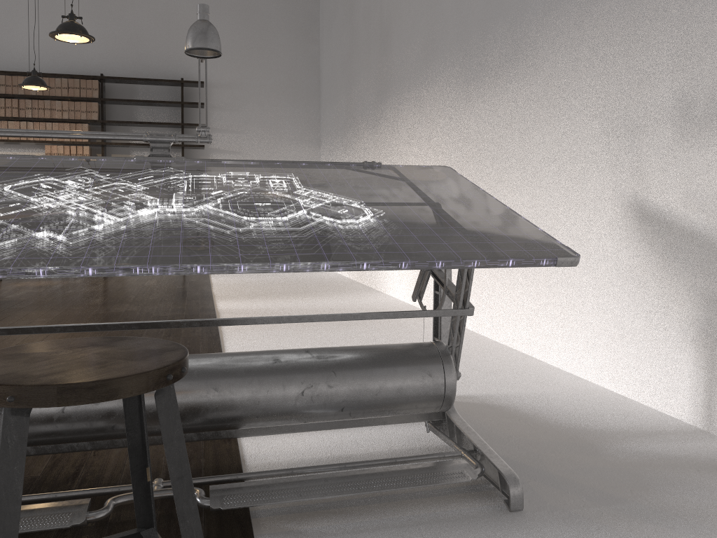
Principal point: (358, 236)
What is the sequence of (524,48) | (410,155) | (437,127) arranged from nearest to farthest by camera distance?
(524,48) < (437,127) < (410,155)

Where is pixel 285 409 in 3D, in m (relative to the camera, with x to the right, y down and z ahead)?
(-0.19, 0.44, 1.58)

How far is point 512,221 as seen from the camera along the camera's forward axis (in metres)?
1.78

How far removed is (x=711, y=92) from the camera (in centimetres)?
207

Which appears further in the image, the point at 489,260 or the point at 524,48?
the point at 524,48

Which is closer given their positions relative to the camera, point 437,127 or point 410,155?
point 437,127

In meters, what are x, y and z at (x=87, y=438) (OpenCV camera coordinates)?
(-0.65, 0.48, 1.49)

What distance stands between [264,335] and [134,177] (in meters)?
2.02

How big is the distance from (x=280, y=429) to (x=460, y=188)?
96 cm

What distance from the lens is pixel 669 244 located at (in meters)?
2.25

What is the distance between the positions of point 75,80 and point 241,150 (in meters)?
2.20

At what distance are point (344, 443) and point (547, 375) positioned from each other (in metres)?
1.22

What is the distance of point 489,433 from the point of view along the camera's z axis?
2069 millimetres

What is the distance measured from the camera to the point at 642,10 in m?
2.38

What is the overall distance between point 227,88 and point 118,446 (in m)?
7.21

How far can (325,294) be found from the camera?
5.63 metres

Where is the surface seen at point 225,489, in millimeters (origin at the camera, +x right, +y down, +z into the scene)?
(-313, 595, 1461)

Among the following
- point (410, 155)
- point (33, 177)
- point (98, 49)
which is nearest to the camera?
point (33, 177)

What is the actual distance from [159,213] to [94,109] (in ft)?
22.6

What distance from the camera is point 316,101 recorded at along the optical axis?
867cm

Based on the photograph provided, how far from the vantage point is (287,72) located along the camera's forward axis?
856 centimetres

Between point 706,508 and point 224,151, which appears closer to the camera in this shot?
point 706,508

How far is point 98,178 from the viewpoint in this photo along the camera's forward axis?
1.84m
